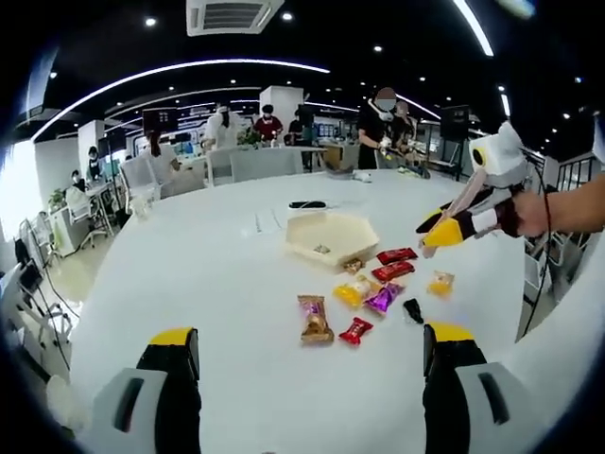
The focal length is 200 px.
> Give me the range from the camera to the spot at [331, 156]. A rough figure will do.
461 centimetres.
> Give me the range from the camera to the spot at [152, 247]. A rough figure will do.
42 centimetres.
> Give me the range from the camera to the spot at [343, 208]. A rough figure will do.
66 centimetres.
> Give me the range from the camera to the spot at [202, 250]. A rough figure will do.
42 centimetres.
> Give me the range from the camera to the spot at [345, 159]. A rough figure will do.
465 centimetres.
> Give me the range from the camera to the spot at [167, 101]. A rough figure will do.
380 centimetres.
